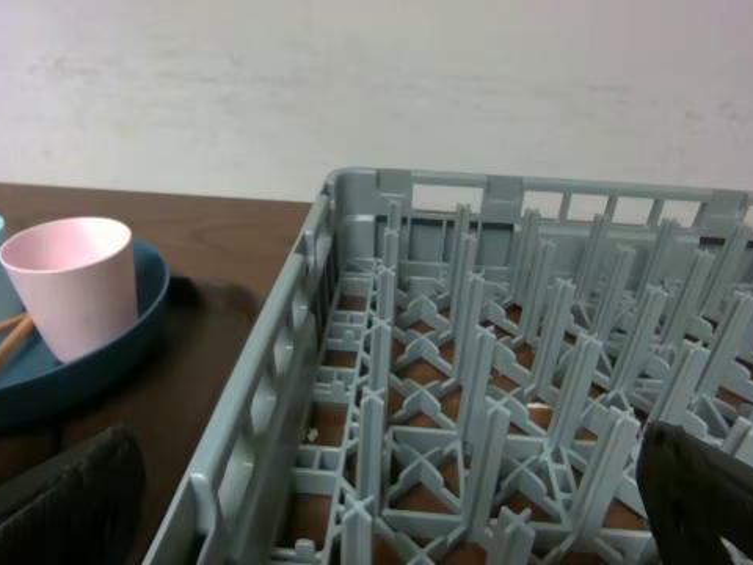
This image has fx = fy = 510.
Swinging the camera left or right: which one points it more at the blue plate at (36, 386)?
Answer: Left
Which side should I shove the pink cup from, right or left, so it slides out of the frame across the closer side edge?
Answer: Right
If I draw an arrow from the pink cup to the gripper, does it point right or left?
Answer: Right
